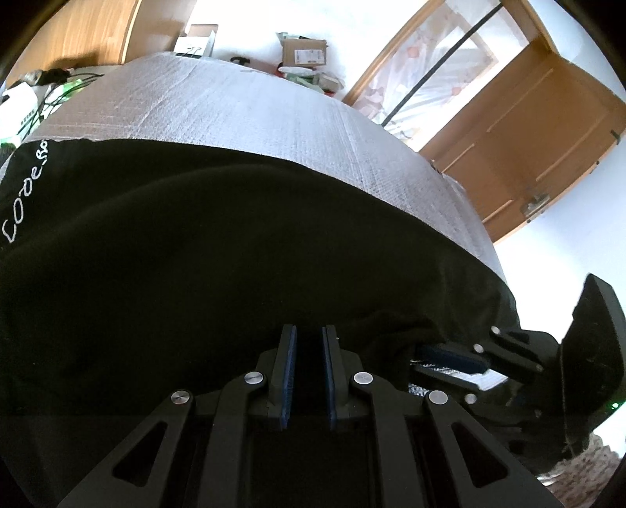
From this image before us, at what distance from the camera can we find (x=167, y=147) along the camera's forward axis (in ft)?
0.410

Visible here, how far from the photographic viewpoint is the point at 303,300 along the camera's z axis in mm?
129

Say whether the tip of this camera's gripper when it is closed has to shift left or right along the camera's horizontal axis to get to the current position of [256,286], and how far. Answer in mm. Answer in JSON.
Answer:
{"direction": "left", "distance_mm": 28}

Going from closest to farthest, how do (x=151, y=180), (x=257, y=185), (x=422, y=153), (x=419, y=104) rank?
(x=151, y=180), (x=257, y=185), (x=419, y=104), (x=422, y=153)

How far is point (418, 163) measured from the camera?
16.60 inches

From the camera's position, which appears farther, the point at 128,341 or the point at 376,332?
the point at 376,332

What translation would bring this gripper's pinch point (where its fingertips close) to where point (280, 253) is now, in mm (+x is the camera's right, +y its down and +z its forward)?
(-18, -43, 6)

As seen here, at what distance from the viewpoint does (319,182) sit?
183 millimetres

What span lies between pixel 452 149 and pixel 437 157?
13.9 centimetres

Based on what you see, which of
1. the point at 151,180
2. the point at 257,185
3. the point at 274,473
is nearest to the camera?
the point at 274,473

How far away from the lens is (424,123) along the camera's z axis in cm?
144.5

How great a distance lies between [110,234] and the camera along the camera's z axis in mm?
83

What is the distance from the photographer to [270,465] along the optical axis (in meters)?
0.074

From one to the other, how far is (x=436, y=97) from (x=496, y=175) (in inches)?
29.91

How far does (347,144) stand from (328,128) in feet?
0.111

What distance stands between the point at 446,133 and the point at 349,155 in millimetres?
1698

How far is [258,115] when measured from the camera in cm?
21.8

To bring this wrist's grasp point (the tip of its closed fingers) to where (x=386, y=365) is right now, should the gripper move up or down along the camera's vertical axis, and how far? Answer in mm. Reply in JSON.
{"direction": "down", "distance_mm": 23}

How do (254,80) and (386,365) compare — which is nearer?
(386,365)

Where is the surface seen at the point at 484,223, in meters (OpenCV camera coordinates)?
(0.929, -0.242, 1.037)

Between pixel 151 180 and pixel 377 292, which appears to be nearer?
pixel 151 180

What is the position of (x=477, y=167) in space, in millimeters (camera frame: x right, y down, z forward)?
(1001, -607, 1108)

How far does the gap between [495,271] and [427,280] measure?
0.325 m

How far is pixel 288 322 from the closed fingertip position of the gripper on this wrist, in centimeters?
1.7

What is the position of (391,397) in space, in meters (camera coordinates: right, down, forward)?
(0.024, 0.039, 0.062)

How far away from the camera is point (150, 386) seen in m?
0.075
